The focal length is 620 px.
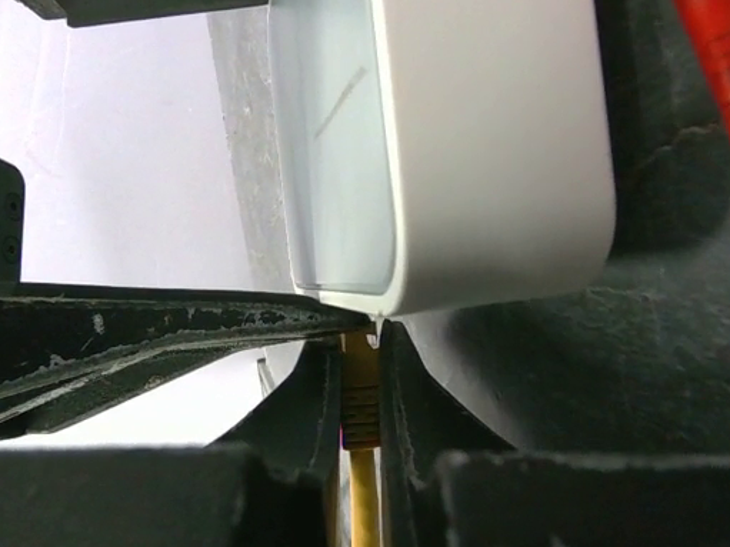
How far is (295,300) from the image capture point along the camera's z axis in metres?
0.11

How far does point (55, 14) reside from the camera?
144 mm

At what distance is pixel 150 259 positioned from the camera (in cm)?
54.8

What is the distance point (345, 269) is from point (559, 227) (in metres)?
0.04

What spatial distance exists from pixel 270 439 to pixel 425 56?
0.05 meters

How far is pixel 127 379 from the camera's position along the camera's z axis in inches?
5.09

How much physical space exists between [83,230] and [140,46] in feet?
0.53

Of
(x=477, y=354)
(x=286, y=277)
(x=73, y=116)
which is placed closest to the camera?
(x=477, y=354)

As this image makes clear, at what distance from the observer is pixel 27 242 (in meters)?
0.51

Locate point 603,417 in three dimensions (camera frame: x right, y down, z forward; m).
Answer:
(0.035, 0.021, 0.089)

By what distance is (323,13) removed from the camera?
0.09 m

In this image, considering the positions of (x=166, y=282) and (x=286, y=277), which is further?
(x=166, y=282)

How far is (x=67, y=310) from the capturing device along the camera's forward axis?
8.9 cm

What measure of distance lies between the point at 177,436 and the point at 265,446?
22.49 inches

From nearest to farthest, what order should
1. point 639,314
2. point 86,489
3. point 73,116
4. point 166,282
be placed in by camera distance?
point 86,489 → point 639,314 → point 73,116 → point 166,282

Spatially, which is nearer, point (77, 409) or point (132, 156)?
point (77, 409)

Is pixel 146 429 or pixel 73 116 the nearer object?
pixel 73 116

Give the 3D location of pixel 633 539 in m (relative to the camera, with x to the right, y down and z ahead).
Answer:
(0.014, 0.013, 0.031)

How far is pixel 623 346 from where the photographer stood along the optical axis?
0.268 feet

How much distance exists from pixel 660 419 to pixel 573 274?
0.03m

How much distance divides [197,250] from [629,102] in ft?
1.71

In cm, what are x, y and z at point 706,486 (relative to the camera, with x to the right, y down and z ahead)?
(1.8, 1.1, 3.2)

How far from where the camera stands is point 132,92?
50.7cm
